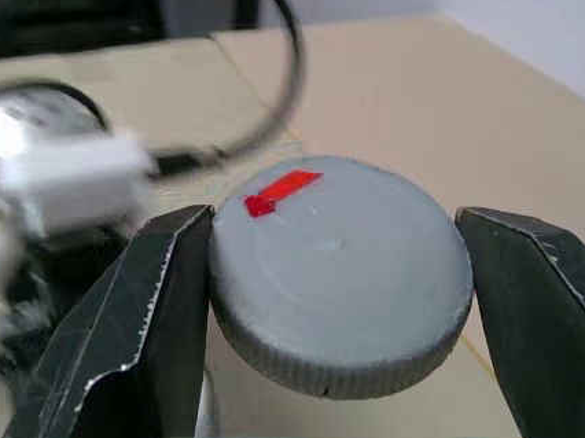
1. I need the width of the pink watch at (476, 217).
no pink watch visible
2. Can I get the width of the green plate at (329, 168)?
not in this picture
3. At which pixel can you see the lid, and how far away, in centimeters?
(339, 273), 8.8 cm
